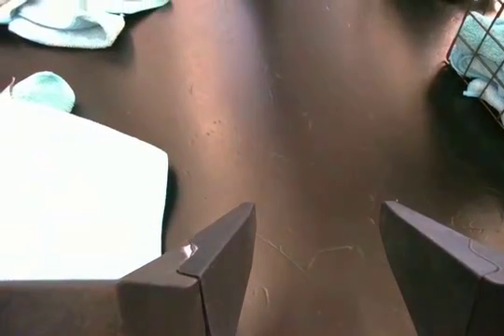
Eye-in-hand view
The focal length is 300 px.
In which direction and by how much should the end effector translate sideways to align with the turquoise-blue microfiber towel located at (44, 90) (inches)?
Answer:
Left 9.0 in
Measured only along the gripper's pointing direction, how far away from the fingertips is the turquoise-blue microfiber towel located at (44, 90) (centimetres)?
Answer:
16.8 cm
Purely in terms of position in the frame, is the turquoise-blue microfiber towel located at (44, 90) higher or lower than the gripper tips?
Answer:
Higher
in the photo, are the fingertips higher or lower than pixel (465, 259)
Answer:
Higher
